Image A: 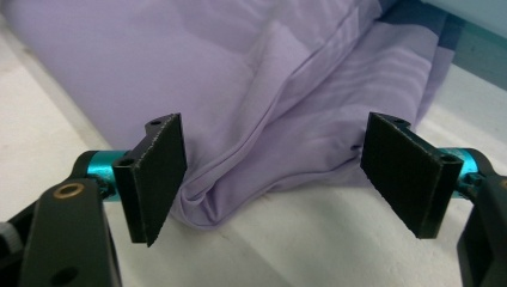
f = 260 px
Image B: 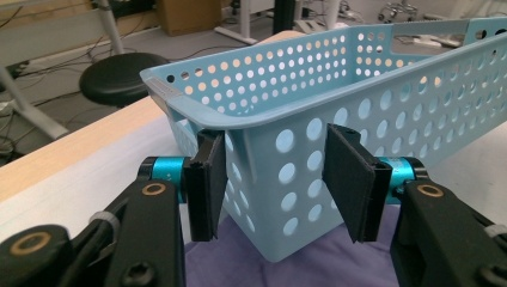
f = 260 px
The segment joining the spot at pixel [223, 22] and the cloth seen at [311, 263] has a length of 263.5 centimetres.
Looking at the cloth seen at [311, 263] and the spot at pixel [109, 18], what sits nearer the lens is the cloth seen at [311, 263].
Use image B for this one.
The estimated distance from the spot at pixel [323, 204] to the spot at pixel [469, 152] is 25.7 centimetres.
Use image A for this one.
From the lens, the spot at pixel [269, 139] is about 10.1 centimetres away.
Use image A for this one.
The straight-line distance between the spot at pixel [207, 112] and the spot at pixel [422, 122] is 10.5 centimetres.
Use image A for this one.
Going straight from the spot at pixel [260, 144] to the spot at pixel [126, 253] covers 6.5 centimetres.
